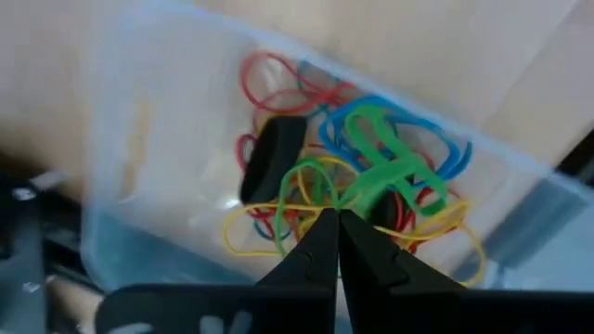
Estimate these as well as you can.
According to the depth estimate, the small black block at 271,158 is 16.5 centimetres from the camera.
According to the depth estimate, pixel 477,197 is 17.8 centimetres from the camera.
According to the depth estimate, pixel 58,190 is 23.4 centimetres from the camera.
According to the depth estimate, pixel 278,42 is 15.9 centimetres from the camera.
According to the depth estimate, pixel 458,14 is 13.9 centimetres from the camera.
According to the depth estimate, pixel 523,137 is 15.9 centimetres from the camera.
